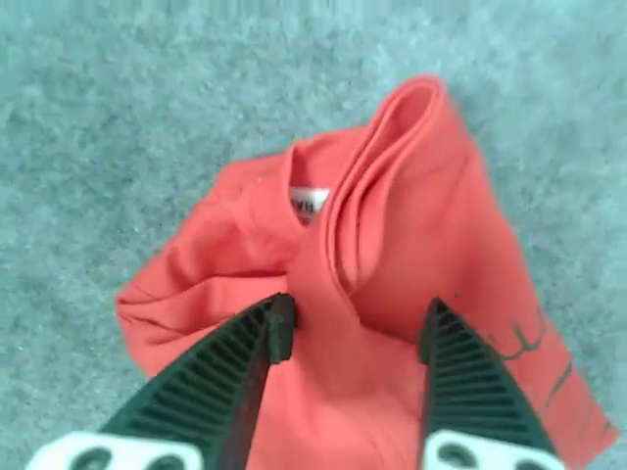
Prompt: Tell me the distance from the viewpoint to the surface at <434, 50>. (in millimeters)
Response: 147 mm

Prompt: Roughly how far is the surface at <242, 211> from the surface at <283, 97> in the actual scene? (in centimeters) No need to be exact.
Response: 4 cm

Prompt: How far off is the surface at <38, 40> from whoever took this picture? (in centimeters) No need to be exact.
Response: 14 cm

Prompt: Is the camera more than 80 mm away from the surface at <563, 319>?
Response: yes

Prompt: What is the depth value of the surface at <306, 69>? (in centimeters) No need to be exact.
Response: 15 cm

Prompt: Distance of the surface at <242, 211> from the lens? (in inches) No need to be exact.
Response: 5 in

